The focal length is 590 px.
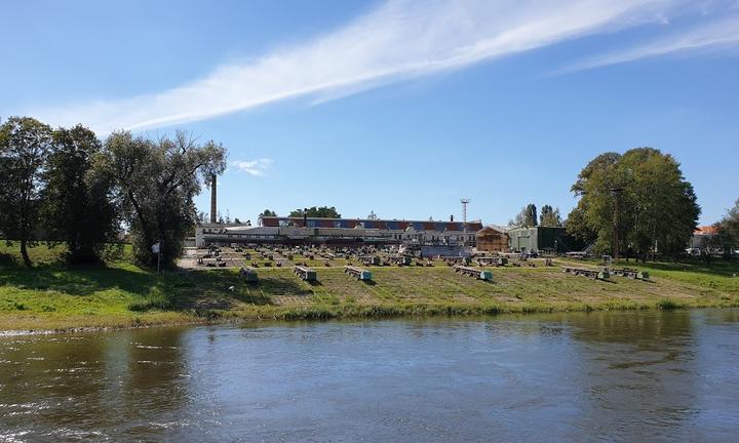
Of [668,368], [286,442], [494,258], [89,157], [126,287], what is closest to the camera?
[286,442]

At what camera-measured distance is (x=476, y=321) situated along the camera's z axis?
42.2 metres

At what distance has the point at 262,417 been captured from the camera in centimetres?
1941

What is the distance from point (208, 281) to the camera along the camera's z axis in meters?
51.6

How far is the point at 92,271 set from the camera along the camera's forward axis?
52344 millimetres

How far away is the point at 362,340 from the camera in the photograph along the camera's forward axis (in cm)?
3347

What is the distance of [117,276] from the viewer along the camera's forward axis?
50500mm

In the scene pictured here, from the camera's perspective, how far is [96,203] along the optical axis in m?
54.4

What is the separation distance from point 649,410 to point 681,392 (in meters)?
3.28

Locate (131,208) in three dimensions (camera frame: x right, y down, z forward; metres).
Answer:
(-22.48, -1.21, 55.94)

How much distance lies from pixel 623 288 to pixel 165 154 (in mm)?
46504

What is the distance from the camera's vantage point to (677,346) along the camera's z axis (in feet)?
106

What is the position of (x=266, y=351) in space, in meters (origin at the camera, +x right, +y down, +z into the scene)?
(-5.27, 6.63, 30.19)

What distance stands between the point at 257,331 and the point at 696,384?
2384 centimetres

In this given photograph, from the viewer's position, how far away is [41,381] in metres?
23.5

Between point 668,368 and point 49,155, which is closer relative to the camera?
point 668,368

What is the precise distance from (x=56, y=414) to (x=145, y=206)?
3738 cm

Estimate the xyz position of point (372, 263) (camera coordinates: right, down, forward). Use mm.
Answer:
(302, 4895, 69625)

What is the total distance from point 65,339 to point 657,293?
5125cm

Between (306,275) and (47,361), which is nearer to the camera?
(47,361)

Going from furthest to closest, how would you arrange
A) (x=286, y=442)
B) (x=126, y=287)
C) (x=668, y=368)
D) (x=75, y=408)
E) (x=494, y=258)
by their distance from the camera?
(x=494, y=258), (x=126, y=287), (x=668, y=368), (x=75, y=408), (x=286, y=442)

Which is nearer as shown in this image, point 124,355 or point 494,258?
point 124,355

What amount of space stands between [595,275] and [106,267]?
4931 cm
